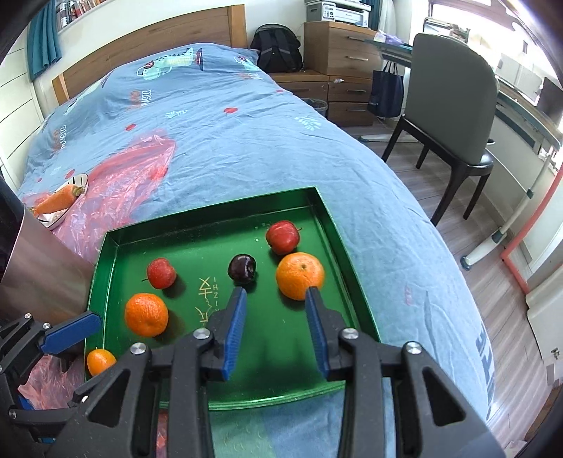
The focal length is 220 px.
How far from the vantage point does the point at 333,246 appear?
0.750ft

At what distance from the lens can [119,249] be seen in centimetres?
25.5

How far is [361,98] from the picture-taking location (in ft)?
4.268

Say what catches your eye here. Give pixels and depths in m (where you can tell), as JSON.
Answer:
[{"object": "large orange", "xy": [300, 276], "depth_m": 0.184}, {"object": "red apple", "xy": [282, 236], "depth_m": 0.219}, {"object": "dark plum", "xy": [242, 269], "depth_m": 0.205}, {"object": "shallow green tray", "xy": [105, 267], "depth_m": 0.222}, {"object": "small orange", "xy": [100, 361]}]

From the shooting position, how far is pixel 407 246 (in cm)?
22.0

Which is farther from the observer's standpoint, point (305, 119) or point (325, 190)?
point (305, 119)

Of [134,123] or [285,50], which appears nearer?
[134,123]

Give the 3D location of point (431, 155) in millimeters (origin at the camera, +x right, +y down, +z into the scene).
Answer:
(1231, -630, 1284)

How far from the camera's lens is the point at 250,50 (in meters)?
1.031

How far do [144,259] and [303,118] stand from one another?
0.462 metres

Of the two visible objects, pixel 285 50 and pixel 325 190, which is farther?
pixel 285 50

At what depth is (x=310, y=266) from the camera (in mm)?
188

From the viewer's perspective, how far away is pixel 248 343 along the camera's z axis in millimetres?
183

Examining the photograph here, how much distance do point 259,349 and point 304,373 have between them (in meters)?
0.047

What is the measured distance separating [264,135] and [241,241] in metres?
0.261

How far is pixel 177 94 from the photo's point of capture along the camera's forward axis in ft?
2.372

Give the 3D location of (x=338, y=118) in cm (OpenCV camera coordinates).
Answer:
(47.8, -88.3, 141.0)

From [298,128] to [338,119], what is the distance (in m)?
1.258
